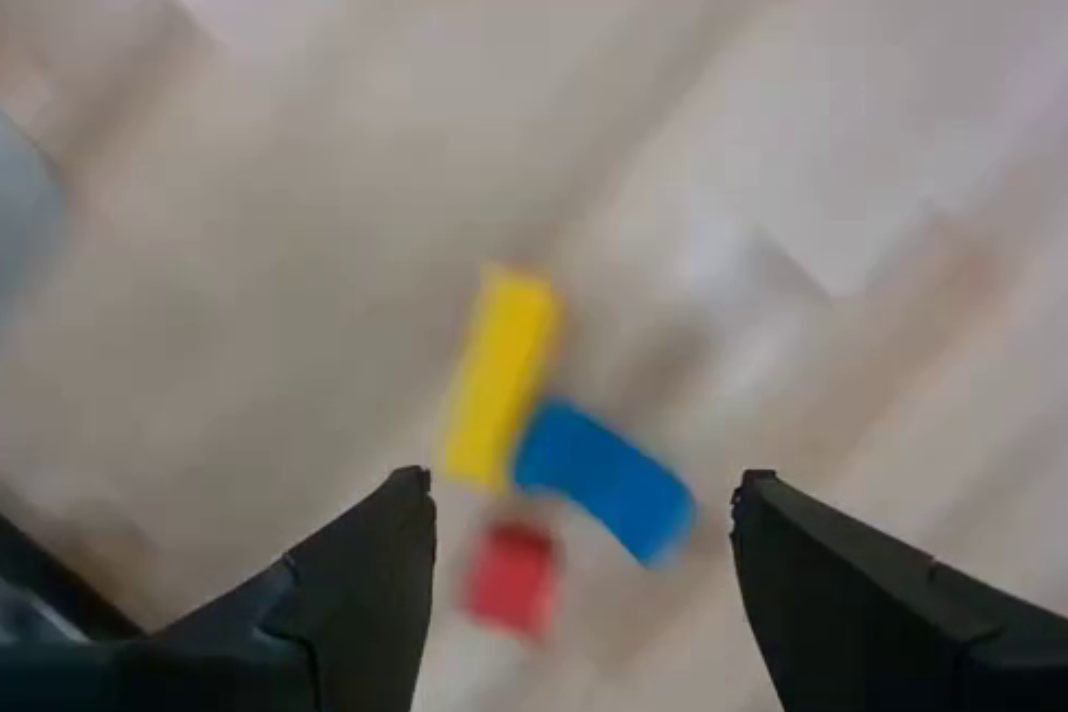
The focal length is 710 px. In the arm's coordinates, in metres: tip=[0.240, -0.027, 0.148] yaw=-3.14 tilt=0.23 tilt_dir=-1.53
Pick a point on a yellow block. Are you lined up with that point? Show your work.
Yellow block: pixel (512, 333)
Where the gripper would land: (553, 378)
Gap right in the image ≈ -0.015 m
Gap up in the image ≈ 0.018 m
Image right, in the arm's axes = (cos(yaw), sin(yaw)) = (cos(-3.14), sin(-3.14)) = (-1.000, -0.002)
Image up, in the arm's axes = (-sin(yaw), cos(yaw)) = (0.002, -1.000)
Move = gap right * image right + gap up * image up = -0.015 * (-1.000, -0.002) + 0.018 * (0.002, -1.000) = (0.015, -0.018) m
Target = tip + move = (0.240, -0.027) + (0.015, -0.018) = (0.255, -0.045) m
Length of the move = sqrt(0.015^2 + (-0.018)^2) = 0.023 m
Lined up (within 0.02 m)? 0.023 >= 0.02, so no
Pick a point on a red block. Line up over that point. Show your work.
Red block: pixel (512, 577)
Where the gripper would land: (553, 378)
Gap right in the image ≈ -0.015 m
Gap up in the image ≈ -0.067 m
Image right, in the arm's axes = (cos(yaw), sin(yaw)) = (cos(-3.14), sin(-3.14)) = (-1.000, -0.002)
Image up, in the arm's axes = (-sin(yaw), cos(yaw)) = (0.002, -1.000)
Move = gap right * image right + gap up * image up = -0.015 * (-1.000, -0.002) + (-0.067) * (0.002, -1.000) = (0.015, 0.067) m
Target = tip + move = (0.240, -0.027) + (0.015, 0.067) = (0.255, 0.040) m
Length of the move = sqrt(0.015^2 + 0.067^2) = 0.069 m
Already lined up (within 0.02 m)? 0.069 >= 0.02, so no
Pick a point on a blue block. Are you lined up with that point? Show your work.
Blue block: pixel (575, 459)
Where the gripper would land: (553, 378)
Gap right in the image ≈ 0.007 m
Gap up in the image ≈ -0.027 m
Image right, in the arm's axes = (cos(yaw), sin(yaw)) = (cos(-3.14), sin(-3.14)) = (-1.000, -0.002)
Image up, in the arm's axes = (-sin(yaw), cos(yaw)) = (0.002, -1.000)
Move = gap right * image right + gap up * image up = 0.007 * (-1.000, -0.002) + (-0.027) * (0.002, -1.000) = (-0.007, 0.027) m
Target = tip + move = (0.240, -0.027) + (-0.007, 0.027) = (0.233, 0.000) m
Length of the move = sqrt((-0.007)^2 + 0.027^2) = 0.028 m
Lined up (within 0.02 m)? 0.028 >= 0.02, so no
